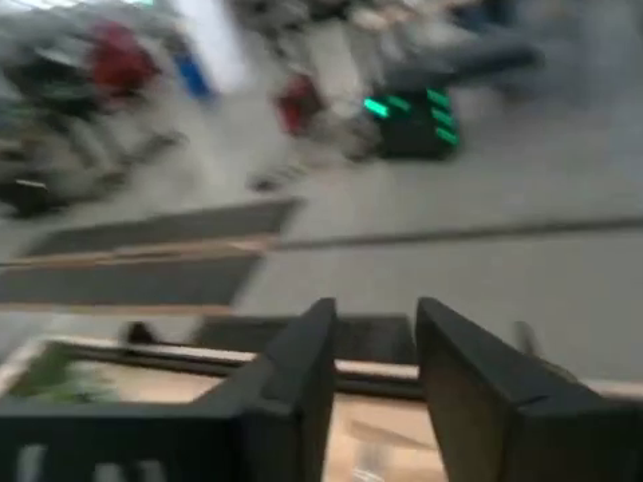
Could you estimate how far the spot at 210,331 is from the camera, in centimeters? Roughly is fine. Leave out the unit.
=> 116
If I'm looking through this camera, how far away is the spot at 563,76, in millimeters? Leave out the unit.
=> 2996
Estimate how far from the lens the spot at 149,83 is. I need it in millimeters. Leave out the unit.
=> 4613
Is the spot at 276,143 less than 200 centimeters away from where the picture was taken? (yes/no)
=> No
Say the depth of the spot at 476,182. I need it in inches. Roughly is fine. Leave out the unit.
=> 92
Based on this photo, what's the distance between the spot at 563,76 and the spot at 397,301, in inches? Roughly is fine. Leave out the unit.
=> 91
